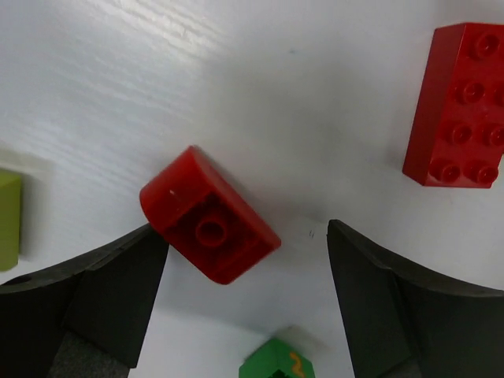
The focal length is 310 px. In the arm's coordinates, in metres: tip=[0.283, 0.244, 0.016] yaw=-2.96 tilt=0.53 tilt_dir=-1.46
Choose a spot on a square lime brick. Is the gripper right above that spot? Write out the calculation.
Square lime brick: pixel (9, 180)
Going straight down, the gripper lands at: (246, 226)
Offset right in the picture ≈ -0.101 m
Offset up in the picture ≈ 0.027 m
Picture right, in the arm's axes = (cos(yaw), sin(yaw)) = (cos(-2.96), sin(-2.96)) = (-0.984, -0.181)
Picture up, in the arm's axes = (-sin(yaw), cos(yaw)) = (0.181, -0.984)
Move = offset right * picture right + offset up * picture up = -0.101 * (-0.984, -0.181) + 0.027 * (0.181, -0.984) = (0.104, -0.008) m
Target = tip + move = (0.283, 0.244) + (0.104, -0.008) = (0.387, 0.236) m
Distance to move = sqrt(0.104^2 + (-0.008)^2) = 0.104 m
Lined up (within 0.02 m)? 0.104 >= 0.02, so no
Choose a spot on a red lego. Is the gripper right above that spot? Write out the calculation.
Red lego: pixel (455, 149)
Going straight down, the gripper lands at: (246, 226)
Offset right in the picture ≈ 0.086 m
Offset up in the picture ≈ 0.040 m
Picture right, in the arm's axes = (cos(yaw), sin(yaw)) = (cos(-2.96), sin(-2.96)) = (-0.984, -0.181)
Picture up, in the arm's axes = (-sin(yaw), cos(yaw)) = (0.181, -0.984)
Move = offset right * picture right + offset up * picture up = 0.086 * (-0.984, -0.181) + 0.040 * (0.181, -0.984) = (-0.077, -0.055) m
Target = tip + move = (0.283, 0.244) + (-0.077, -0.055) = (0.206, 0.189) m
Distance to move = sqrt((-0.077)^2 + (-0.055)^2) = 0.095 m
Lined up (within 0.02 m)? 0.095 >= 0.02, so no
